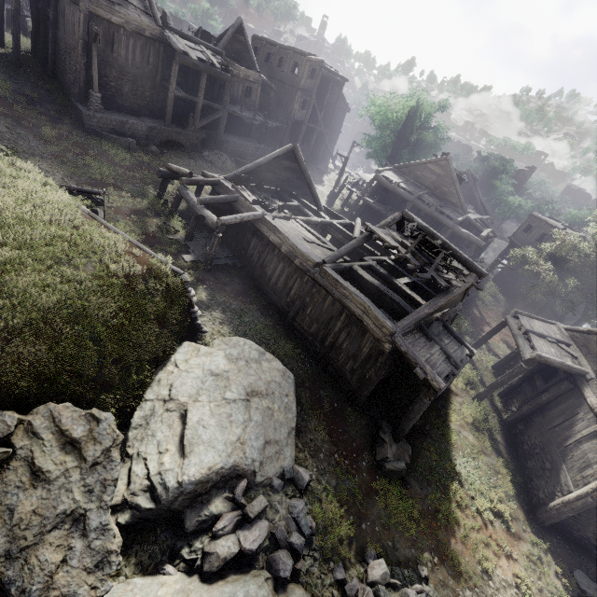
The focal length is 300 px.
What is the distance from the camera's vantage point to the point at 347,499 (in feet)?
31.7

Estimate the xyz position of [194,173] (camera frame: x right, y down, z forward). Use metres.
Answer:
(-8.20, -9.89, 23.53)

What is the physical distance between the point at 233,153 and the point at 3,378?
26.7 meters

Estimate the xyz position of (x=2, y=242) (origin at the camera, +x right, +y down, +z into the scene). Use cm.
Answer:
(-750, -141, 756)

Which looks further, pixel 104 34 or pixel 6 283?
pixel 104 34

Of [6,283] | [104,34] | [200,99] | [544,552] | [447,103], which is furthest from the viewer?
[447,103]

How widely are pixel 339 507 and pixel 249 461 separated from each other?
349 cm

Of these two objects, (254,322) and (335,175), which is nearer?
(254,322)

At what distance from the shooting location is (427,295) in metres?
16.8

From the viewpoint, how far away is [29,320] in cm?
677

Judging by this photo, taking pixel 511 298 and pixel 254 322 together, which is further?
pixel 511 298

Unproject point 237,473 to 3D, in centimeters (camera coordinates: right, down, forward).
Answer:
(-166, 476, 812)

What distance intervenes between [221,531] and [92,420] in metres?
3.99

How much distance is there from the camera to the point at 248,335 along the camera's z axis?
525 inches

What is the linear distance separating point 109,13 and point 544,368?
3394cm

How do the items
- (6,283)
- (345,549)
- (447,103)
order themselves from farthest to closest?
1. (447,103)
2. (345,549)
3. (6,283)

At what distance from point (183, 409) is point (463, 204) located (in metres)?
27.9

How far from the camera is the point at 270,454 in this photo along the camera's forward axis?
29.4 ft

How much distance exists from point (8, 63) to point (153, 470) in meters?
30.3

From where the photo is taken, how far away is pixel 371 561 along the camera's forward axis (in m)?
8.52

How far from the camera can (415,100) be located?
35688 millimetres

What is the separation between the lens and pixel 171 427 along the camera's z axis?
8.38 meters

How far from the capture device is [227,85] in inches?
974
